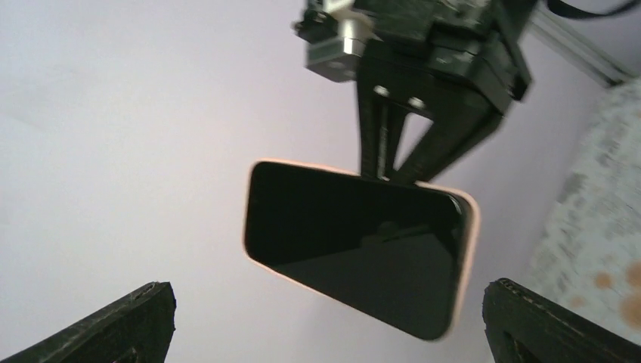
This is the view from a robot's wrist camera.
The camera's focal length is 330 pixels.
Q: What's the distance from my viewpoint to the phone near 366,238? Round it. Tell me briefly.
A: The phone near 366,238 has a depth from the camera of 7 inches.
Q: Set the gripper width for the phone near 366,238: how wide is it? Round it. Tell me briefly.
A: The real-world width of the phone near 366,238 is close to 3 inches.
